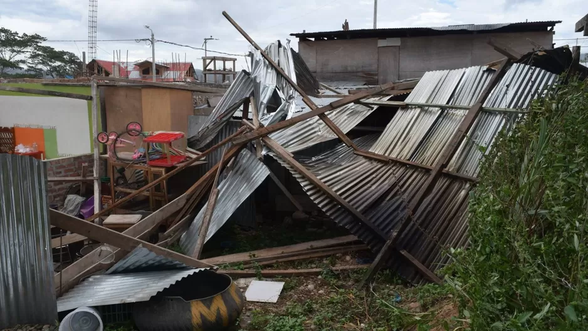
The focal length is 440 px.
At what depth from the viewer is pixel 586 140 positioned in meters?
2.97

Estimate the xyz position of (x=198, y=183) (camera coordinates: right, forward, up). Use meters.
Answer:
(-1.75, 8.10, -0.33)

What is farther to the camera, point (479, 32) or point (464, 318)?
point (479, 32)

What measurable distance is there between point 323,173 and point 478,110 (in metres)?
2.42

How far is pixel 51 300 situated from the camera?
176 inches

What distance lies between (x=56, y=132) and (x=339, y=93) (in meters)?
8.20

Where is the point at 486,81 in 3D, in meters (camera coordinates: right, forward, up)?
(3.08, 7.11, 1.35)

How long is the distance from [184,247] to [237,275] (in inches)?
55.4

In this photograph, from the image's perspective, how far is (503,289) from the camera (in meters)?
2.47

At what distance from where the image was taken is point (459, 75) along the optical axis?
25.2 feet

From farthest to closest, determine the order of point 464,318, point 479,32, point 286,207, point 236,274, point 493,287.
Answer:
point 479,32
point 286,207
point 236,274
point 464,318
point 493,287

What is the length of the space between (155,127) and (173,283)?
787cm

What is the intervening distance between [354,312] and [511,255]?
2808 millimetres

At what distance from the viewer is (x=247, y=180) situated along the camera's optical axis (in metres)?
7.46

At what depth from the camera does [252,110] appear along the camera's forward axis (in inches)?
351

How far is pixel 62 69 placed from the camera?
32938 mm

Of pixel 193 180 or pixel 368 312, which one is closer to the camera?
pixel 368 312

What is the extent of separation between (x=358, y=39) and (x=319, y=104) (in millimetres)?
6135

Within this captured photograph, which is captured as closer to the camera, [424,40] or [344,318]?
[344,318]

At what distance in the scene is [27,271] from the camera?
14.4 feet

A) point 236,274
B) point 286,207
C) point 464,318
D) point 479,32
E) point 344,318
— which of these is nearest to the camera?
point 464,318

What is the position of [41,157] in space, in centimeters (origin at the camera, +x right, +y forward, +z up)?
(-725, 1273, 23)

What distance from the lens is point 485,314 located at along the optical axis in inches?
99.3
